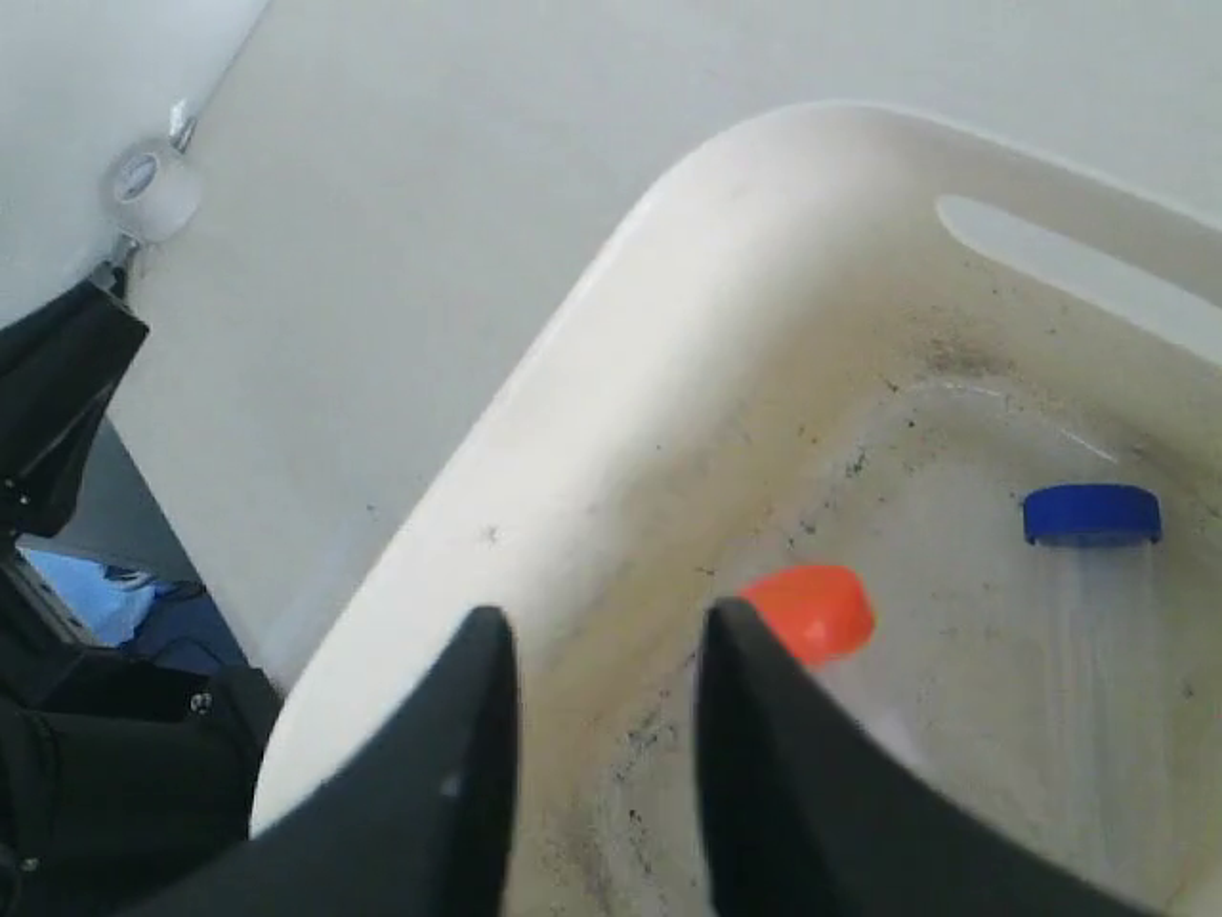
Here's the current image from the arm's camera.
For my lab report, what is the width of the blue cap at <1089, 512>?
1.9cm
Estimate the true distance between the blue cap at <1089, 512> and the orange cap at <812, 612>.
8.7cm
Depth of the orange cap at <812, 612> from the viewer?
30.6cm
